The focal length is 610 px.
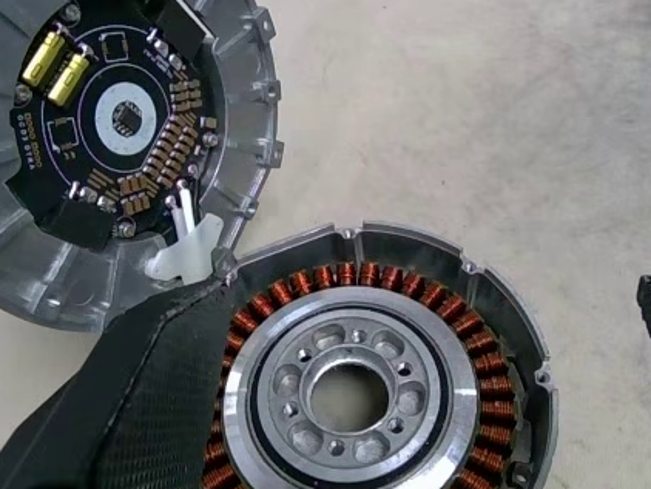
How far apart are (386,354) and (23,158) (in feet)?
0.31

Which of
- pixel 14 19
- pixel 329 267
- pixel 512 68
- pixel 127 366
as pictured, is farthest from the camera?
pixel 512 68

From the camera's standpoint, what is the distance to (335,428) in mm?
154

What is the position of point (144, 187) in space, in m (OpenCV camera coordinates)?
(-0.046, -0.015, 0.158)

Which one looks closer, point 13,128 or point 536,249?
point 13,128

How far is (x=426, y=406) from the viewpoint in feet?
0.48

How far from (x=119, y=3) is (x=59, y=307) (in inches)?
2.73

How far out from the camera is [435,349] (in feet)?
0.51

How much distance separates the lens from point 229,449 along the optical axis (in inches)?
5.63

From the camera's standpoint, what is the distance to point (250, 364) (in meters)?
0.15

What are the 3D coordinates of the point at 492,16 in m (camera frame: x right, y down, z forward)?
(0.074, -0.101, 0.263)

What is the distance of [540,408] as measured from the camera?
14.6 cm

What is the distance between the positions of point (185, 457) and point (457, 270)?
4.35 inches

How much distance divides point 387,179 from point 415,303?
59mm

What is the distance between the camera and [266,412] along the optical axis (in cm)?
14.8

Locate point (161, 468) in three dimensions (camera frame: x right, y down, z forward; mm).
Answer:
(-19, 26, 71)

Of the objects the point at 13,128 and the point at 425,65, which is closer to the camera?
the point at 13,128

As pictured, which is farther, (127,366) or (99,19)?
(99,19)

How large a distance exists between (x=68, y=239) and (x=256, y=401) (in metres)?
0.06

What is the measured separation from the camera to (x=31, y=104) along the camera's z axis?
0.13m

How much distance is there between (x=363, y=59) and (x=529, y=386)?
15.4 cm

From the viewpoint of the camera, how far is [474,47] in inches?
9.83

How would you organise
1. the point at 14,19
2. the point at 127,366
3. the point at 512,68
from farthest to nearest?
the point at 512,68, the point at 14,19, the point at 127,366
